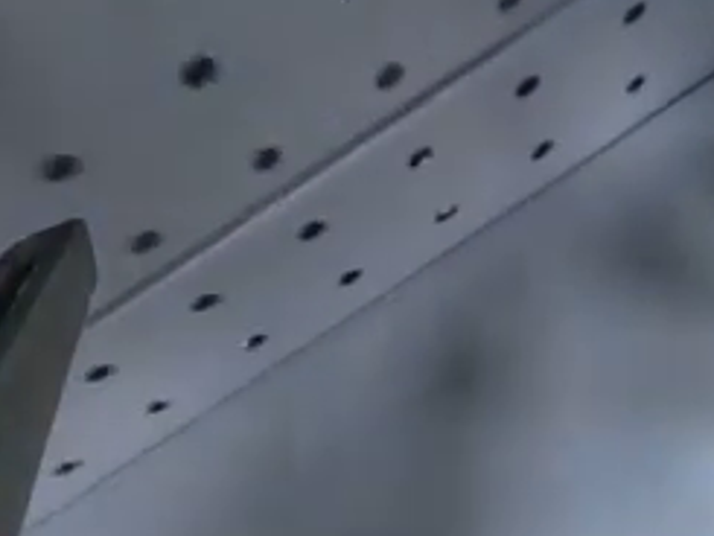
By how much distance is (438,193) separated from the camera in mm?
190

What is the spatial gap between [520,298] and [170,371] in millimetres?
75

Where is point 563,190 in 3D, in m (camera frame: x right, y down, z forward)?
(0.046, -0.017, 0.210)

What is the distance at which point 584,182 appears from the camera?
8.26 inches

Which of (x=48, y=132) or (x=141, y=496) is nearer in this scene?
(x=48, y=132)

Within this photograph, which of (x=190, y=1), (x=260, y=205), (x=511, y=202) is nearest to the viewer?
(x=190, y=1)

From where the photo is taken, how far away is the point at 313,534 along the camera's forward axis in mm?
196

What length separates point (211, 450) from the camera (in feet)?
0.69

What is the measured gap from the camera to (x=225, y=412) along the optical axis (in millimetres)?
212

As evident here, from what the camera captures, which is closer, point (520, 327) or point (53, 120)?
point (53, 120)

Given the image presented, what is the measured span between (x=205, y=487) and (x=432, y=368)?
0.06 m

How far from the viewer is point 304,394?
8.20 inches

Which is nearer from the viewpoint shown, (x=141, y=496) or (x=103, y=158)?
(x=103, y=158)

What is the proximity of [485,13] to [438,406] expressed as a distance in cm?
8.3

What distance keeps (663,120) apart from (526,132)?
0.134ft

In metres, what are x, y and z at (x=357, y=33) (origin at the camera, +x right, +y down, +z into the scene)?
(0.000, -0.035, 0.145)

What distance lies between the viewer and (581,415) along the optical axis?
192mm

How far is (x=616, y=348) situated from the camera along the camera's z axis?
7.69 inches

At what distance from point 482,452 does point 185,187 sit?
0.09 metres

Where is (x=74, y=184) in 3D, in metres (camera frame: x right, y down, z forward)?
(-0.041, -0.012, 0.140)

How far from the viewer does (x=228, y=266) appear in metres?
0.17

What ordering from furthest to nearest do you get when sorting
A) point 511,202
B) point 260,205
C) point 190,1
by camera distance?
point 511,202
point 260,205
point 190,1
